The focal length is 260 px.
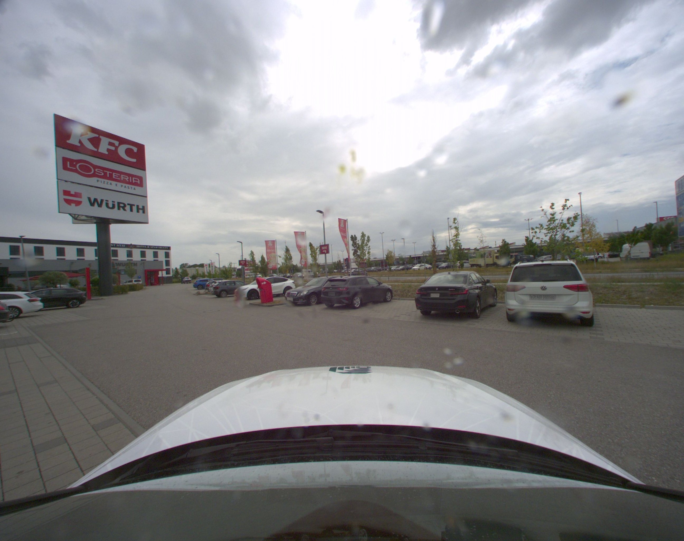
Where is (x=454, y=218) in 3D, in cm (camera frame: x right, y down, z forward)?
(708, -328, 1677)

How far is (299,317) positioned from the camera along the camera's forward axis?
9603mm

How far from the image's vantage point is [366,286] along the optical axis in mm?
11964

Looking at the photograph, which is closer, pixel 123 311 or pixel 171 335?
pixel 171 335

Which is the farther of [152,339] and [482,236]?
[482,236]

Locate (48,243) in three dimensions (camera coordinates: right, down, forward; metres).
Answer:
(-84.41, -7.19, 72.44)

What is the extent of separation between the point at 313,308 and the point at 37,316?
16.3 metres

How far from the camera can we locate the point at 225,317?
1069 cm

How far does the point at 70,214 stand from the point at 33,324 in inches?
957

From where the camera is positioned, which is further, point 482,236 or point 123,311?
point 482,236

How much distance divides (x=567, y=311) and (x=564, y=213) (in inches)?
367

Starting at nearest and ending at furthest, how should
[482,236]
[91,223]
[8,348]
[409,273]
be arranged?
[8,348] < [91,223] < [482,236] < [409,273]

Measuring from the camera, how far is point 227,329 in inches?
305

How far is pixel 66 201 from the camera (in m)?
27.7

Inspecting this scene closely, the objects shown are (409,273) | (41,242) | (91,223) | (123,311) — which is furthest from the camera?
(41,242)

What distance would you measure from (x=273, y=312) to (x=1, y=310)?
10714mm

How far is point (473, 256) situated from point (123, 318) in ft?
180

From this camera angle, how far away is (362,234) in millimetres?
20799

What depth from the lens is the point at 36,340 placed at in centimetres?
760

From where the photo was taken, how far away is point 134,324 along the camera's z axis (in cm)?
976

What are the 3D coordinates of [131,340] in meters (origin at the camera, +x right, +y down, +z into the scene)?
(-5.86, 1.92, 6.97)

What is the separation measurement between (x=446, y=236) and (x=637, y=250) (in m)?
38.5

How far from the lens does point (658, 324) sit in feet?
19.6
